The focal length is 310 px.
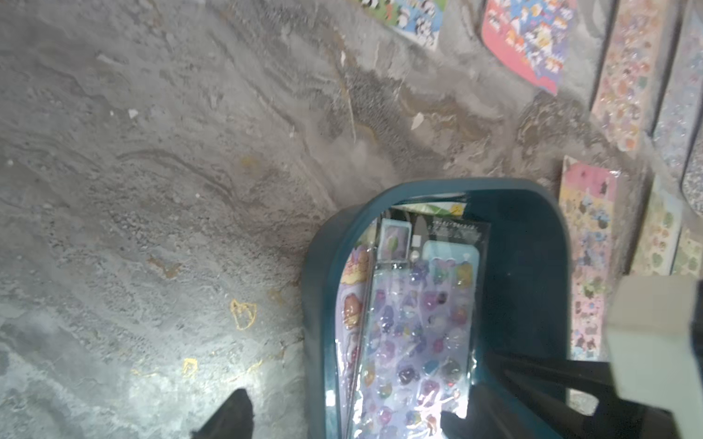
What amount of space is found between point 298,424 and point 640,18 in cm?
48.8

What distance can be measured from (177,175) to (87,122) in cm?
3.8

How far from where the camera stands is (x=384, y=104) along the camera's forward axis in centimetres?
19.8

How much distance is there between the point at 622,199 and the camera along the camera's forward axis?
1.122 ft

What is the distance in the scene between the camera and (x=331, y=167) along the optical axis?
185 millimetres

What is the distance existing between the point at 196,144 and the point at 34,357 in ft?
0.344

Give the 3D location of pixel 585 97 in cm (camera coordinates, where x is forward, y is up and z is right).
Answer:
(29.8, 11.1, 22.7)

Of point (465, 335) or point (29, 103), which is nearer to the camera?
point (29, 103)

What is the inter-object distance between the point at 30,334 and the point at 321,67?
0.175 metres

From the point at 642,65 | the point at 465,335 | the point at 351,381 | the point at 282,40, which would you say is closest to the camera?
the point at 282,40

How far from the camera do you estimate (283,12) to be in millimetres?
168

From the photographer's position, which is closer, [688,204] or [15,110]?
[15,110]

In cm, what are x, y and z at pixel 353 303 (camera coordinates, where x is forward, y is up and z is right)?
(19.0, -4.8, 0.1)

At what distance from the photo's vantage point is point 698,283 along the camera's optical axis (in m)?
0.095

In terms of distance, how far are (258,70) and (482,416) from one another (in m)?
0.168

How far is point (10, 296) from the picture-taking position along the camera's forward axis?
0.418 ft

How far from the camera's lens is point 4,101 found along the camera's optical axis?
12.4 cm

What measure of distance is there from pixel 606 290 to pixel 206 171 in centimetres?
40.8

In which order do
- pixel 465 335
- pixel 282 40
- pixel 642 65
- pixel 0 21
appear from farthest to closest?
pixel 642 65 → pixel 465 335 → pixel 282 40 → pixel 0 21

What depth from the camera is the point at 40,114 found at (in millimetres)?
129

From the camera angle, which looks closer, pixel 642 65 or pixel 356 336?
pixel 356 336

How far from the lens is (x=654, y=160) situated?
372mm

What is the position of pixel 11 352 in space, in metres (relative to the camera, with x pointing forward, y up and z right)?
(0.128, -0.050, -0.135)
